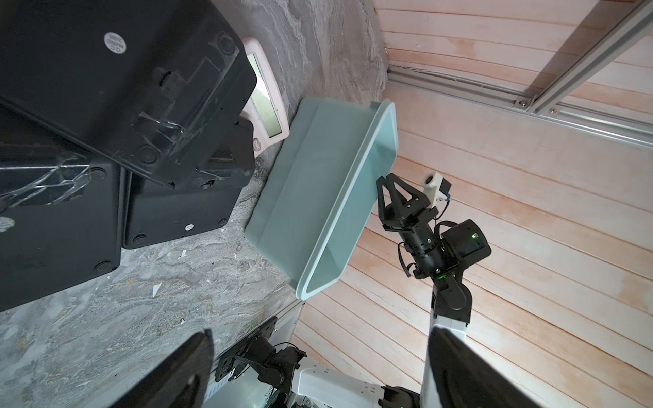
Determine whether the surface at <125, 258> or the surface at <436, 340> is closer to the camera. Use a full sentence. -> The surface at <125, 258> and the surface at <436, 340> differ in depth, and the closer of them is the surface at <436, 340>.
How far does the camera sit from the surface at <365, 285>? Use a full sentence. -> From where the picture was taken, the surface at <365, 285> is about 77.8 cm away.
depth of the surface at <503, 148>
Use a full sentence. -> From where the picture was taken, the surface at <503, 148> is about 60.2 cm away.
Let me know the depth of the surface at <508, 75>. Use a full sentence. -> The distance from the camera to the surface at <508, 75> is 52.5 cm.
